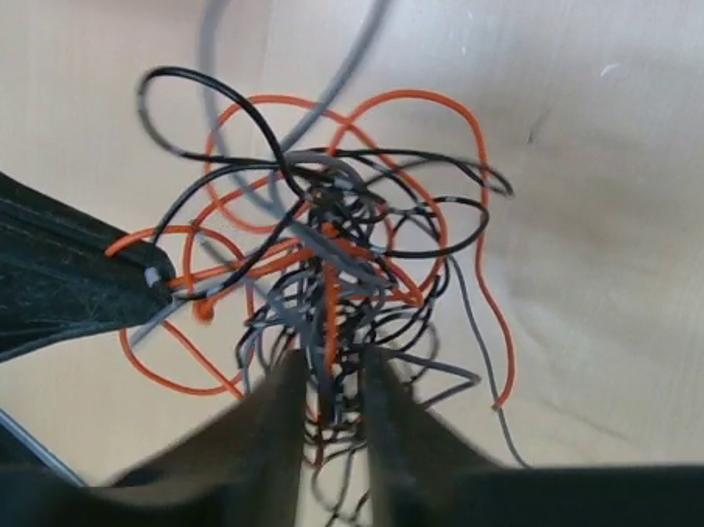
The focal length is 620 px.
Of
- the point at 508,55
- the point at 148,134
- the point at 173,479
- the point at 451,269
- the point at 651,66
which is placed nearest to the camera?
the point at 173,479

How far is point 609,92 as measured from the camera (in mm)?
211

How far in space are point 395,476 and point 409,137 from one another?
7.93 inches

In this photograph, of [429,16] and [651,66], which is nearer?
[651,66]

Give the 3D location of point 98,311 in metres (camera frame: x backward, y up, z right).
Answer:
(-0.147, -0.012, -0.061)

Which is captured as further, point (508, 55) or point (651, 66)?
point (508, 55)

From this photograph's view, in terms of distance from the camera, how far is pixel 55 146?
0.399 m

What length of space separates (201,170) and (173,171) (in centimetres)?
2.3

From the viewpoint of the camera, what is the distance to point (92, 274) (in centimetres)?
13.9

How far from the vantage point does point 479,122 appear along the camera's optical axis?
0.782 feet

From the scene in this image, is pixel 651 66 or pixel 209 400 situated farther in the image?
pixel 209 400

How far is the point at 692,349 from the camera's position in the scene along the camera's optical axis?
0.688 ft

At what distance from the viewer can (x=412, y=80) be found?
0.251 m

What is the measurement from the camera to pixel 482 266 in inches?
9.77

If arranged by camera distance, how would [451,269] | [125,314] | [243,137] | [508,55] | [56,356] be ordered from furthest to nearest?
[56,356] → [243,137] → [451,269] → [508,55] → [125,314]

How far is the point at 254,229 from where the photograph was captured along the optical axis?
29.8cm

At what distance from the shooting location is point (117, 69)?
0.351 meters

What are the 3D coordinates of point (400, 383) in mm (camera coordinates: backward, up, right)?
(-114, -22, 9)

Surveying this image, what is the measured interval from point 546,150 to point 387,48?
0.079 meters

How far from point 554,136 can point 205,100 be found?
17.9 centimetres

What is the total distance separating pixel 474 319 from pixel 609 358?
0.055 meters

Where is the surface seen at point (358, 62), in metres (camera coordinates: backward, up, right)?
(-0.264, 0.085, 0.003)

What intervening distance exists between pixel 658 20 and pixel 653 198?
0.188 ft
